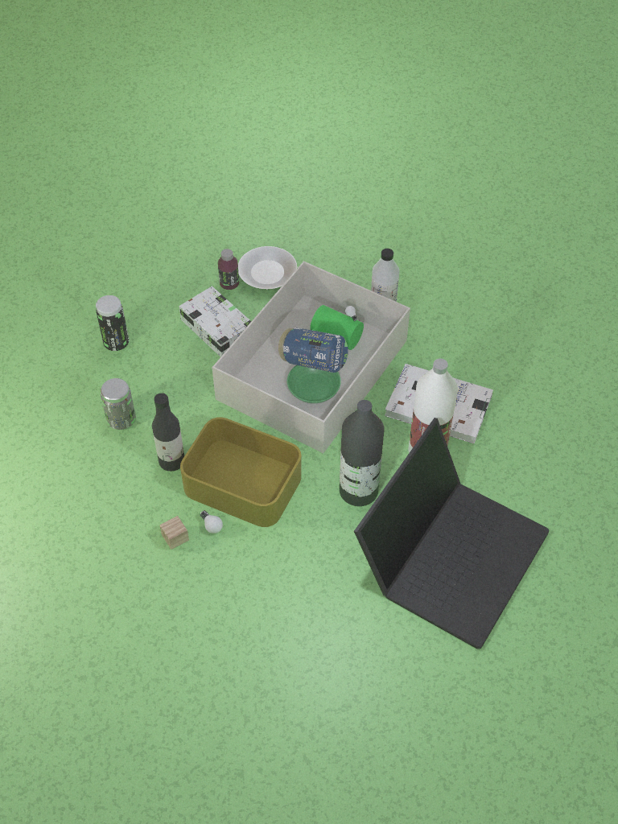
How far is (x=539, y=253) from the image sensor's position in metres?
2.908

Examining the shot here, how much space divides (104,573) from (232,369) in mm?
583

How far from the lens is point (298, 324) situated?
275.1 cm

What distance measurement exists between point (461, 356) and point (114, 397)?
848 mm

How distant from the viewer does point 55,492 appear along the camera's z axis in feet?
8.050

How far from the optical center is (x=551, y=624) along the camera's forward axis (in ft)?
7.415

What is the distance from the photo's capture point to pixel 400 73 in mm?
3375

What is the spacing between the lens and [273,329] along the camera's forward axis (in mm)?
2733

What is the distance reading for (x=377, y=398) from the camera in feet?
8.575

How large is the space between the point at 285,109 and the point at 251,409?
1146 mm

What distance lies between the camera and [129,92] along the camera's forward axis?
331.8cm

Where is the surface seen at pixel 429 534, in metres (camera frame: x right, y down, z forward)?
(0.260, 0.266, 2.375)

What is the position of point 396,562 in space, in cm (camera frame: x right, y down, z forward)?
(18.3, 31.4, 229.5)

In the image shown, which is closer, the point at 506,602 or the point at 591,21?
the point at 506,602

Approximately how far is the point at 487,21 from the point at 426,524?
1.933m

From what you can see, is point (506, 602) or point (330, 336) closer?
point (506, 602)

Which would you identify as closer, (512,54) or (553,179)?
(553,179)
